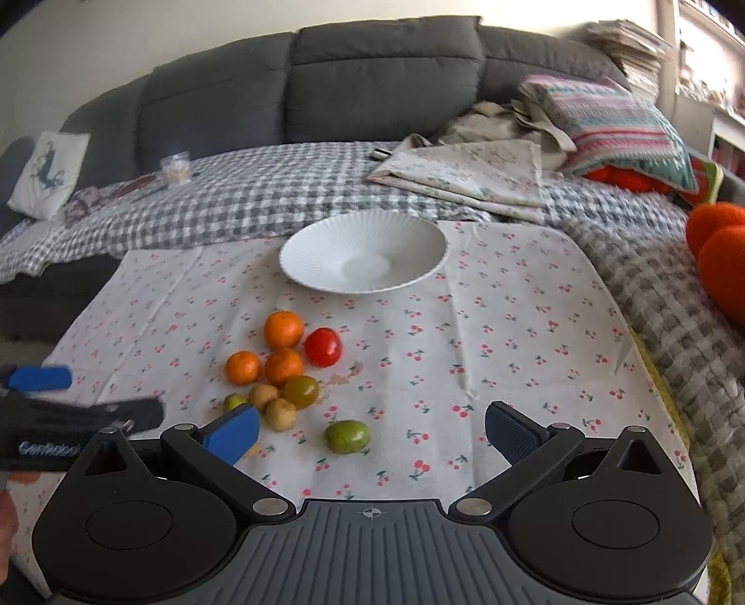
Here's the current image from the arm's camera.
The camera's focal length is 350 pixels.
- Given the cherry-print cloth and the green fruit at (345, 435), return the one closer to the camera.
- the green fruit
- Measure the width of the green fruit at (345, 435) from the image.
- roughly 3.5 centimetres
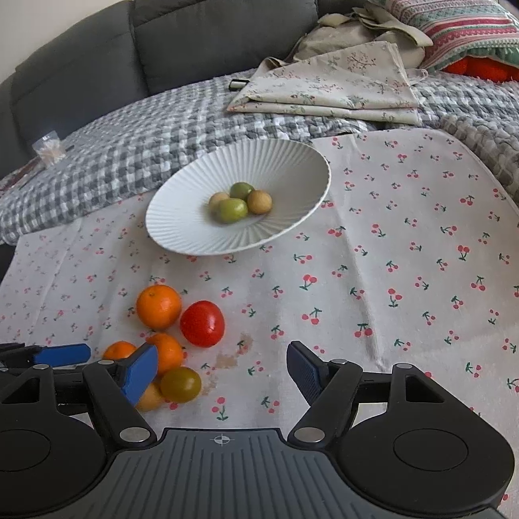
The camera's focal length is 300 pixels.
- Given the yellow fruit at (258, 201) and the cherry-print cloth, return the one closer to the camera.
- the cherry-print cloth
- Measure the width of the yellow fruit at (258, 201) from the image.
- roughly 2.8 centimetres
